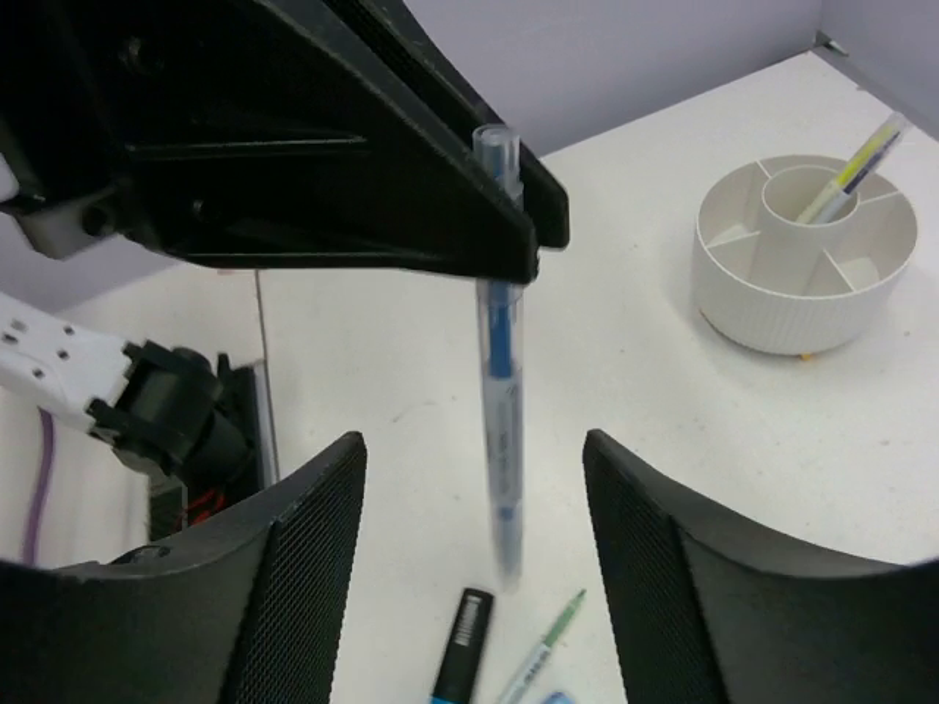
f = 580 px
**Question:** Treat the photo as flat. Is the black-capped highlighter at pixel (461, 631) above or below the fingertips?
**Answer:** below

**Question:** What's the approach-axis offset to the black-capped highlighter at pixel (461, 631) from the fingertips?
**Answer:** roughly 2.9 centimeters

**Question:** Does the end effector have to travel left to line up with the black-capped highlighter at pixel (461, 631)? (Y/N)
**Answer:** Y

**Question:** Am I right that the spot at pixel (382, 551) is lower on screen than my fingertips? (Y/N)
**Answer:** Y

